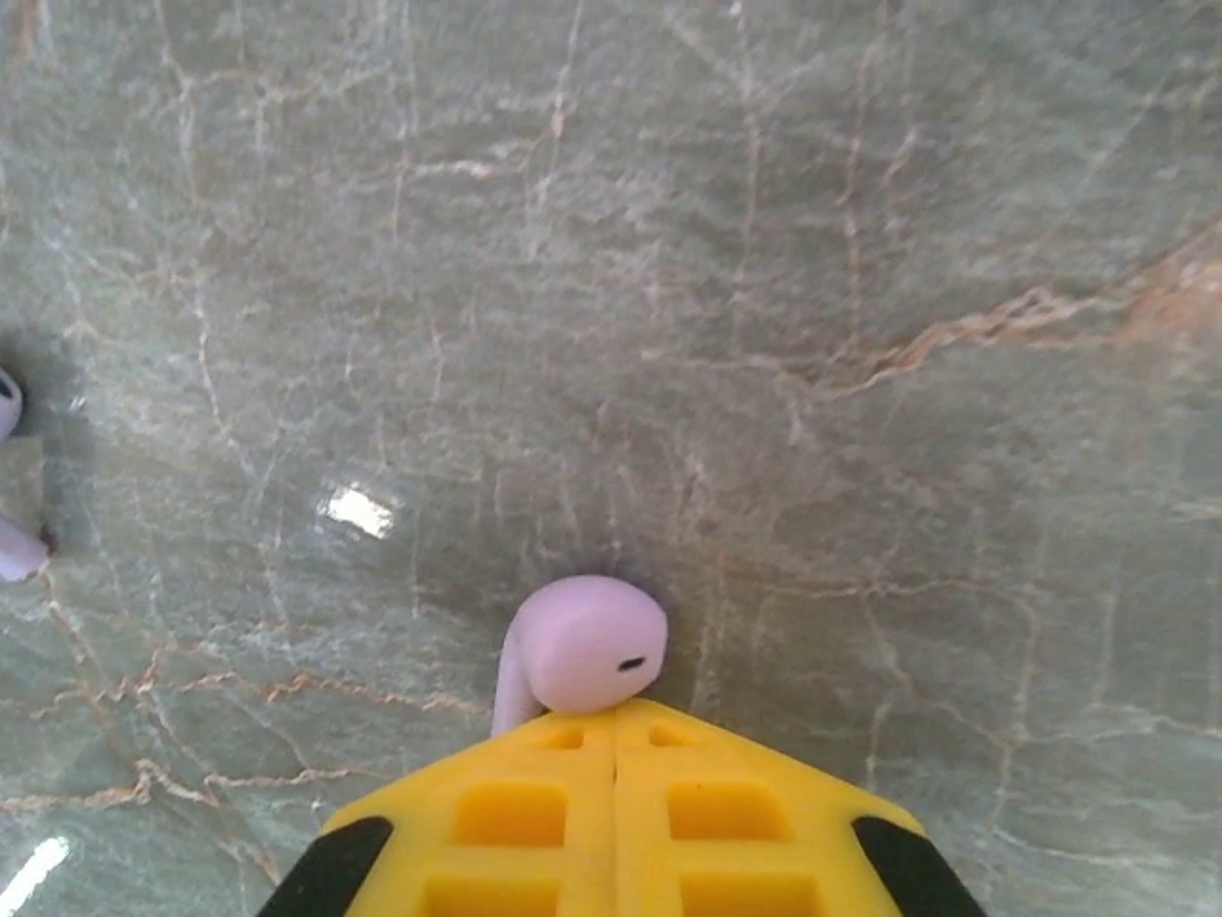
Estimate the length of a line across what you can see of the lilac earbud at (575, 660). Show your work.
Physical size ≈ 1.5 cm
Edges: (557, 583), (588, 711)
Apparent size = √((588 - 557)² + (711 - 583)²) = 132 px
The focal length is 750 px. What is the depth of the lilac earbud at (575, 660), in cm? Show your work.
Depth = focal length · physical size / apparent size = 750 · 1.5 / 132 = 8.5 cm
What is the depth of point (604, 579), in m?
0.085
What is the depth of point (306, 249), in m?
0.084
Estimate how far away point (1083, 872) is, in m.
0.086
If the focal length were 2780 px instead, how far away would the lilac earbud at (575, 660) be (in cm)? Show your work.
Depth = focal length · physical size / apparent size = 2780 · 1.5 / 132 = 31.6 cm
